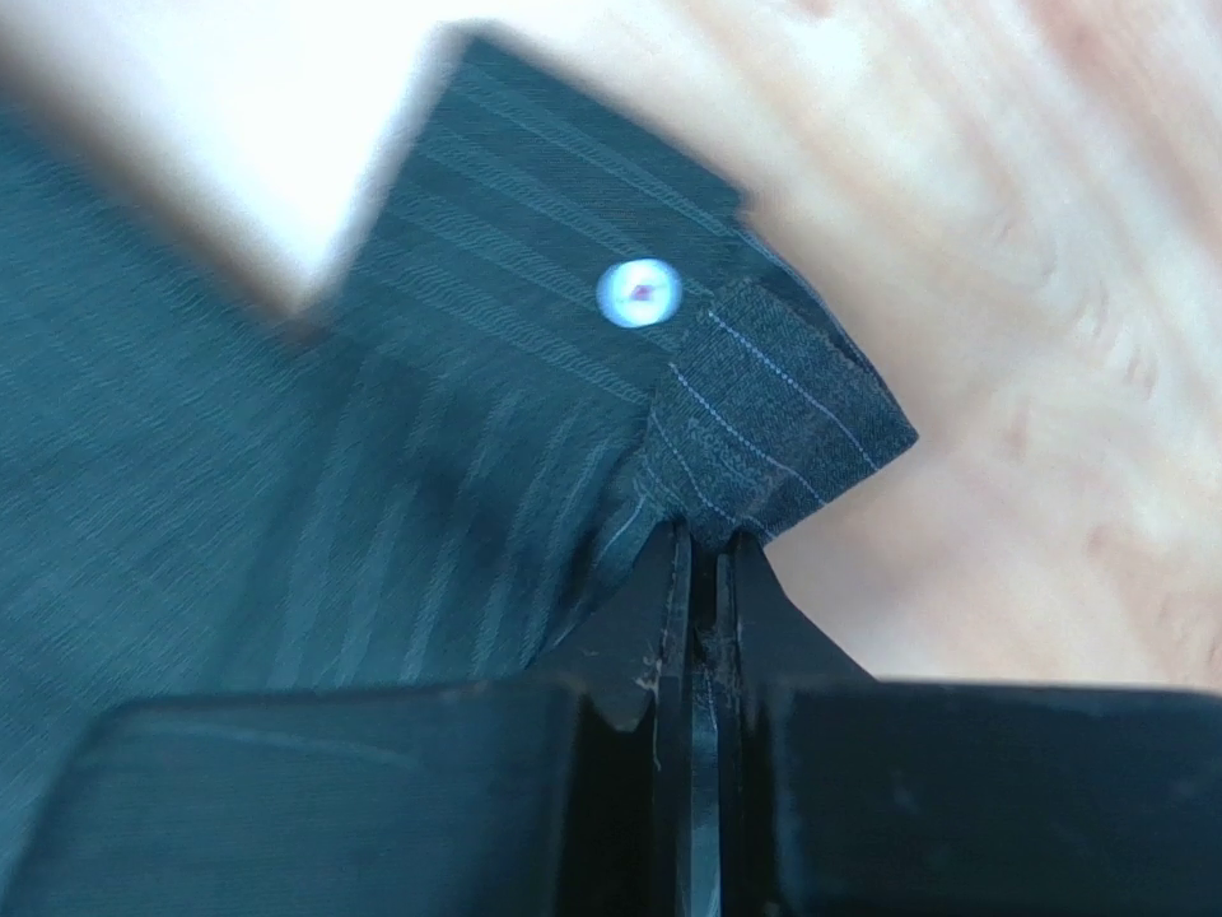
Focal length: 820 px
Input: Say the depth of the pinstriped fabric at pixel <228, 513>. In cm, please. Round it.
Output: Somewhere near 16 cm.
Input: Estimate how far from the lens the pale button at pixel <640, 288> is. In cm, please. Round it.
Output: About 14 cm from the camera.
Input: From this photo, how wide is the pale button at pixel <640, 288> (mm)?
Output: It measures about 15 mm.
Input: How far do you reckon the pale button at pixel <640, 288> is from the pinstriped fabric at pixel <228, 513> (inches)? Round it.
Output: Estimated: 4 in.
